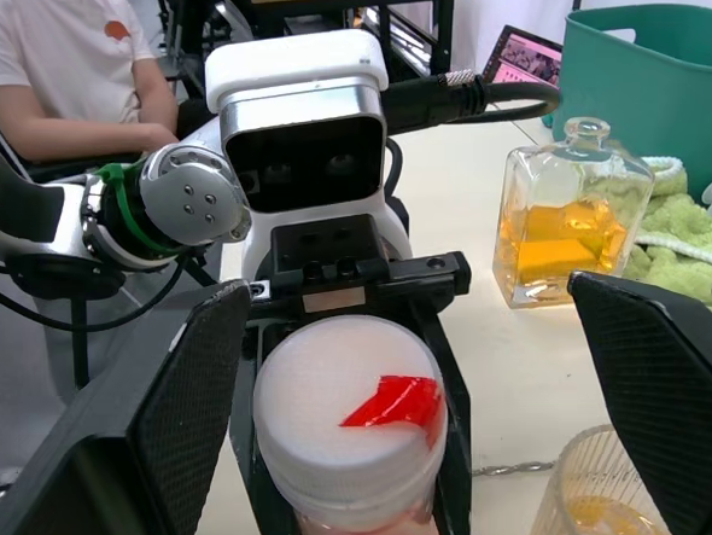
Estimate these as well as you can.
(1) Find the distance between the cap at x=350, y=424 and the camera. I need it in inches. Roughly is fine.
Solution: 3 inches
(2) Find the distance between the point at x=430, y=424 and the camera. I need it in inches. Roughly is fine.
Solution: 4 inches
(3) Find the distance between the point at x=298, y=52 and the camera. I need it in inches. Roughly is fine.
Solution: 5 inches
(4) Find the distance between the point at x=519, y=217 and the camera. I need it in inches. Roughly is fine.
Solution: 13 inches
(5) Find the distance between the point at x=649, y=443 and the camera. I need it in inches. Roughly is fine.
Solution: 3 inches
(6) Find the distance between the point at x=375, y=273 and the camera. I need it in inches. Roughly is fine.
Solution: 5 inches
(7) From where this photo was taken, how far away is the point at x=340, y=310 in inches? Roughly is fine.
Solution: 6 inches
